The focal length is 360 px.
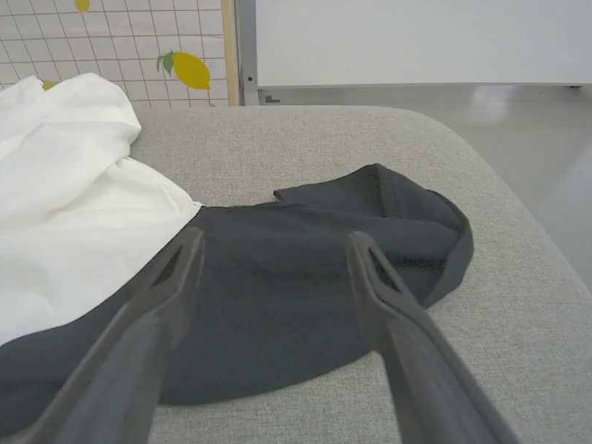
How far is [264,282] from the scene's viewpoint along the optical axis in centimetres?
22.3

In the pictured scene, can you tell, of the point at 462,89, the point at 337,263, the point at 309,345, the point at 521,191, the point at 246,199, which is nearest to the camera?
the point at 309,345

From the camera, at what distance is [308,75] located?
977 millimetres

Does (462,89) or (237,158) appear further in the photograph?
(462,89)

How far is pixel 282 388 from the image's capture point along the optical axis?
0.188m

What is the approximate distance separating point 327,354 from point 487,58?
3.507 ft

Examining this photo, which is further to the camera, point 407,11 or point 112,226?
point 407,11

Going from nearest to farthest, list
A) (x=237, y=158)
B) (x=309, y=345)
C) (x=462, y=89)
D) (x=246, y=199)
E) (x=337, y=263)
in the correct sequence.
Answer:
(x=309, y=345)
(x=337, y=263)
(x=246, y=199)
(x=237, y=158)
(x=462, y=89)

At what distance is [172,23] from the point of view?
0.689 metres

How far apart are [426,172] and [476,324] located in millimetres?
150

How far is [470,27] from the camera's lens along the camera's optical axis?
0.933 m

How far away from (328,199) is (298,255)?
6.0 centimetres

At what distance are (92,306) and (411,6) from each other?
3.196 ft

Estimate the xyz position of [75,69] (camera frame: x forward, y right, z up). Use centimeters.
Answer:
(72.6, -47.8, 33.2)

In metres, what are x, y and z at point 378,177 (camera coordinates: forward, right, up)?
(0.281, 0.062, 0.034)

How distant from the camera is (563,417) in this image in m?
0.198

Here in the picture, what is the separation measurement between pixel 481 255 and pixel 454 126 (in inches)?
34.27

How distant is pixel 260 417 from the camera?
17.8 centimetres

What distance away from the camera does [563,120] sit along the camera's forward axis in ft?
3.612

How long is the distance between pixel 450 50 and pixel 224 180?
92.4 centimetres

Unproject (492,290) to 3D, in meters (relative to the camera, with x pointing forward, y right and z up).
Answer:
(0.247, 0.127, -0.045)

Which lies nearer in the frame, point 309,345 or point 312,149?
point 309,345

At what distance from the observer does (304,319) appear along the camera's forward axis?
0.693 ft
